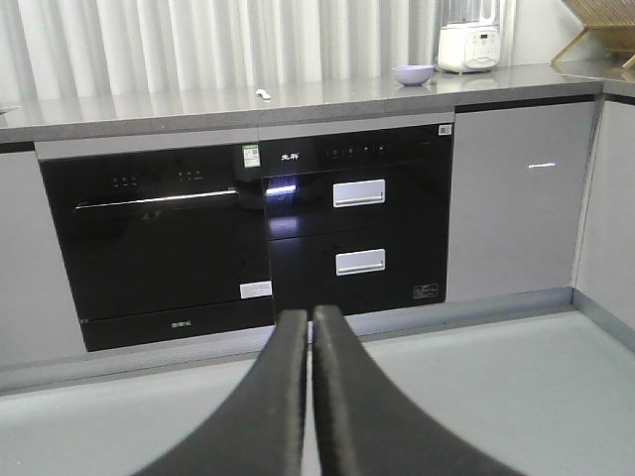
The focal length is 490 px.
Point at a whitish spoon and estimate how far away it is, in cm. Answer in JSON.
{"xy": [263, 94], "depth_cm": 159.3}
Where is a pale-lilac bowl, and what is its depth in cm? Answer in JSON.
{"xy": [413, 74], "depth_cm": 158.3}
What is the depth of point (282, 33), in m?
1.900
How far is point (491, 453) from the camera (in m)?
1.242
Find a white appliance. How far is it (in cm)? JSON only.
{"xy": [469, 45], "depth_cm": 181.6}
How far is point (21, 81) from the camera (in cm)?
185.3
